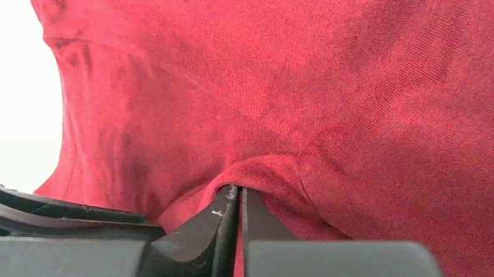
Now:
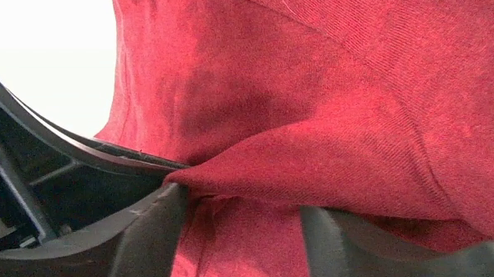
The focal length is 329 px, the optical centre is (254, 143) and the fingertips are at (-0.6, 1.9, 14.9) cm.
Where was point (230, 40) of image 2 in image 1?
[153, 100]
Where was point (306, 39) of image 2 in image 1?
[209, 103]
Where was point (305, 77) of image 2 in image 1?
[212, 132]
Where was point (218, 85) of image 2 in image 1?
[147, 137]
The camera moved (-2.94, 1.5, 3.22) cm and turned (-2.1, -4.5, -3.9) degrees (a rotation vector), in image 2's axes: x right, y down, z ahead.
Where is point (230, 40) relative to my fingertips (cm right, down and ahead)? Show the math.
In image 1: (153, 100)
Lens distortion: small
Corrected for the turn = (153, 100) rotated by (2.1, 4.5, 3.9) degrees = (184, 83)
Parallax in x = 184 - 230 = -46 px
Pixels from centre = 184 - 254 = -70 px
Depth = (focal length * move right - pixels from centre * move ahead) / parallax = (329 * (-2.94) - (-70) * 3.22) / (-46) = (-967.26 - (-225.4)) / (-46) = -741.86 / (-46) = 16.1 cm
Right of the camera = (x - centre x) * depth / focal length = (230 - 254) * 16.1 / 329 = -1.2 cm
Down from the camera = (y - centre y) * depth / focal length = (40 - 143) * 16.1 / 329 = -5.0 cm
From the fingertips = (right, down, depth) - fingertips = (-1.2, -5.0, 16.1) - (-0.6, 1.9, 14.9) = (-0.6, -6.9, 1.2) cm
If I closed now, would that point be between the fingertips? no
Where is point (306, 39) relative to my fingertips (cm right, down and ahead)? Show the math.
In image 1: (209, 103)
Lens distortion: small
Corrected for the turn = (209, 103) rotated by (2.1, 4.5, 3.9) degrees = (238, 89)
Parallax in x = 238 - 306 = -68 px
Pixels from centre = 238 - 254 = -16 px
Depth = (focal length * move right - pixels from centre * move ahead) / parallax = (329 * (-2.94) - (-16) * 3.22) / (-68) = (-967.26 - (-51.52)) / (-68) = -915.74 / (-68) = 13.5 cm
Right of the camera = (x - centre x) * depth / focal length = (306 - 254) * 13.5 / 329 = 2.1 cm
Down from the camera = (y - centre y) * depth / focal length = (39 - 143) * 13.5 / 329 = -4.3 cm
From the fingertips = (right, down, depth) - fingertips = (2.1, -4.3, 13.5) - (-0.6, 1.9, 14.9) = (2.7, -6.2, -1.4) cm
If I closed now, would that point be between the fingertips? no
